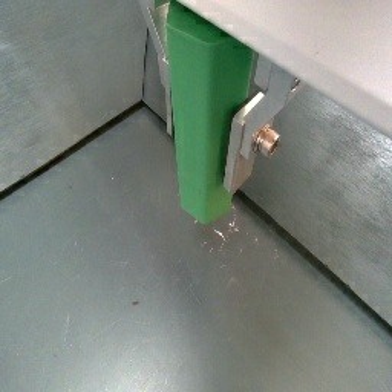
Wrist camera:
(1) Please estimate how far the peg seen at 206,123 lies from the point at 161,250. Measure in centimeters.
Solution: 12.5 centimeters
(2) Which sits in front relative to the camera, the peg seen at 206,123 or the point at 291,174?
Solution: the peg seen at 206,123
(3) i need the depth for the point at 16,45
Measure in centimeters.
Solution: 23.9 centimeters
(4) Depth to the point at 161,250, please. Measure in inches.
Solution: 8.6 inches
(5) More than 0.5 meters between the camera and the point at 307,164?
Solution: no
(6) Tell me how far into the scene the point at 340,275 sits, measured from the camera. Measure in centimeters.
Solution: 19.7 centimeters
